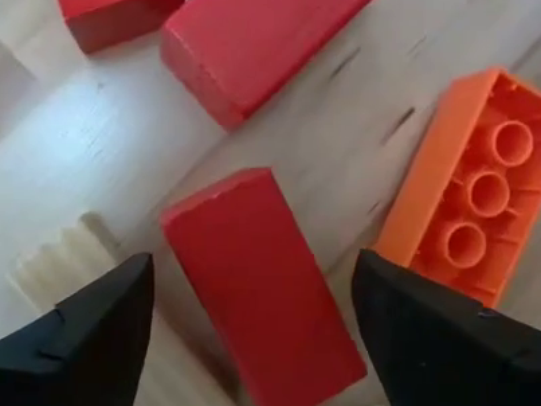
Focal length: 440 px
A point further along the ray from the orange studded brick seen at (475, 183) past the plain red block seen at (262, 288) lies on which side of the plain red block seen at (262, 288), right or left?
left
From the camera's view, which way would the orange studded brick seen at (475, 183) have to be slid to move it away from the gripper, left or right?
right
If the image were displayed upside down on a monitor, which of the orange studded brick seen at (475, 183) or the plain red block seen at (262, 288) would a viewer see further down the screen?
the orange studded brick
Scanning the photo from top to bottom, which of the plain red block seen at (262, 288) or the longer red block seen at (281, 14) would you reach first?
the longer red block
